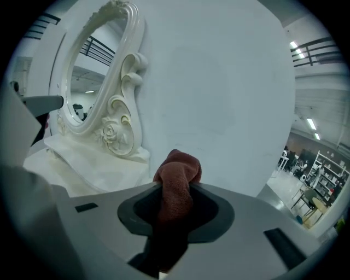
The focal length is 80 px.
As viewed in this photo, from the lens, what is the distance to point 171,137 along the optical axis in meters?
0.266

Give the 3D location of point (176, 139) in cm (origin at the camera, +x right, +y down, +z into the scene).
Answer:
(-0.2, -0.5, 26.7)

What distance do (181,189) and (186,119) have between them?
20.3 cm

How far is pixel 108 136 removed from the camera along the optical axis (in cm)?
21.4

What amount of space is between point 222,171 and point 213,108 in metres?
0.245

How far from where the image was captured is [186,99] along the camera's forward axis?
22.4 cm

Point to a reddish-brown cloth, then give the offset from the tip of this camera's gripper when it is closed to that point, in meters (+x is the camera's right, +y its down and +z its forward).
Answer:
(178, 169), offset (0.009, -0.019, -0.011)

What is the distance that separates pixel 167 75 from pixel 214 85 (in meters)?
0.140

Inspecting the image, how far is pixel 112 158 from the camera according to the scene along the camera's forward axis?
252 mm

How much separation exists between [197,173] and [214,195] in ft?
0.142

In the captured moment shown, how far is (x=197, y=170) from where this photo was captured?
10.7 cm

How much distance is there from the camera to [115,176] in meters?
0.190

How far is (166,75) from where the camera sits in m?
0.202

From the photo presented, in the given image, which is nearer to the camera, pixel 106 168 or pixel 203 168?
pixel 106 168

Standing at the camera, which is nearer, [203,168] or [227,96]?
[227,96]

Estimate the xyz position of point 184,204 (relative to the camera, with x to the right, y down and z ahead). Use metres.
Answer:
(0.008, 0.067, 0.074)

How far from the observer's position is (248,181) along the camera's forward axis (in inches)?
12.33

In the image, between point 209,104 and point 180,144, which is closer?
point 209,104
